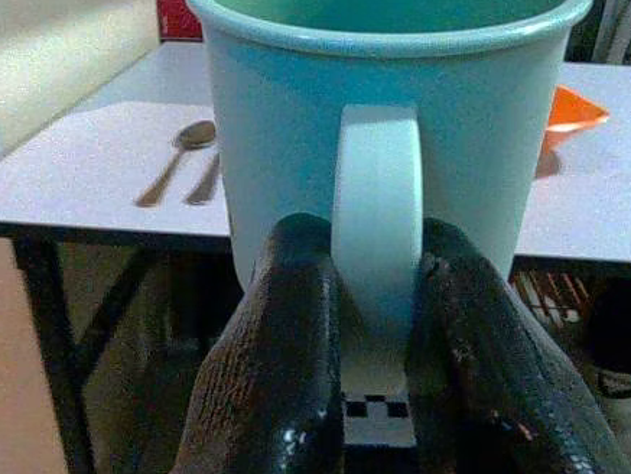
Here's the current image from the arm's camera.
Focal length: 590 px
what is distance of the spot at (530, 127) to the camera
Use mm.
110 mm

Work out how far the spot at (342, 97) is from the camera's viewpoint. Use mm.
92 mm

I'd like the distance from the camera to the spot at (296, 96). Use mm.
95 mm

